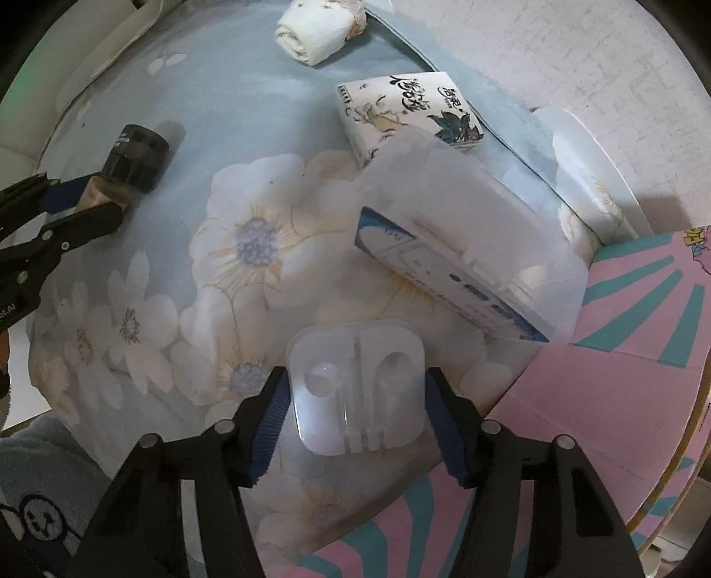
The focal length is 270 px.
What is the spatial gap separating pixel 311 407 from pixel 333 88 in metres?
0.16

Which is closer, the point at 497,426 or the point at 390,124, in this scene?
the point at 497,426

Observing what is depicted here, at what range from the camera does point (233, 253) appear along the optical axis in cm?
12.1

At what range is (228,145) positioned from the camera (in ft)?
0.39

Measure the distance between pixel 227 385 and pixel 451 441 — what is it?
109mm

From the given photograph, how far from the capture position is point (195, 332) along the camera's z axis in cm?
12.4

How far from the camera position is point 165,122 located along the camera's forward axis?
117 mm

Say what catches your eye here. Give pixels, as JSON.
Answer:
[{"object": "clear plastic earbud tray", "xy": [355, 391]}]

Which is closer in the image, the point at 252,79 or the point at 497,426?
the point at 497,426

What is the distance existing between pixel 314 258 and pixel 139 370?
0.430 ft

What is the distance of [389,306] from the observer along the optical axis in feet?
0.40

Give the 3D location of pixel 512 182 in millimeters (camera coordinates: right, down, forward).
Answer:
(85, -62, 119)

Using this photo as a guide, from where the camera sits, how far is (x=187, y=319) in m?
0.12

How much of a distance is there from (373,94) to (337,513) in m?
0.23

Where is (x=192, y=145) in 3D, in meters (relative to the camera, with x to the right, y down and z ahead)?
(-0.092, -0.087, 0.118)

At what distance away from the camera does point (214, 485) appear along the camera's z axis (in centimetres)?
4.9

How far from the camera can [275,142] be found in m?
0.12
